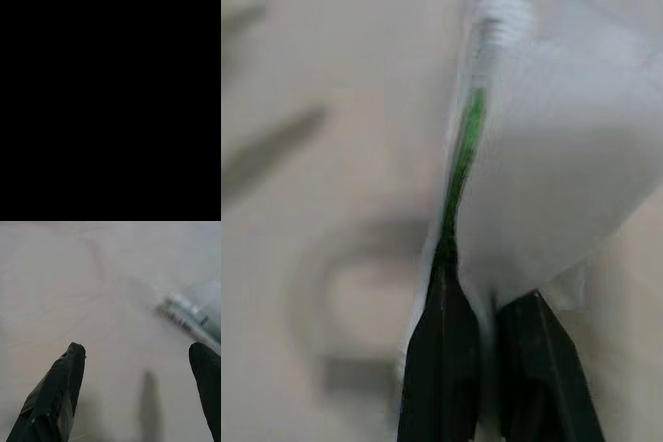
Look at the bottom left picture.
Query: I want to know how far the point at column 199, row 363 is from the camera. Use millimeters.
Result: 92 mm
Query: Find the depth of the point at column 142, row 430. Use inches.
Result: 6.0 in
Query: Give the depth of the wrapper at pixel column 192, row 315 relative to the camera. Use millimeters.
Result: 195 mm
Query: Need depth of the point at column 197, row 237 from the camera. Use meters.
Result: 0.247 m
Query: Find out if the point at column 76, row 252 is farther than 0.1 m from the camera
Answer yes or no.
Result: Yes
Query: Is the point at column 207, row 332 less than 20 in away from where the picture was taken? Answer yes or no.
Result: Yes
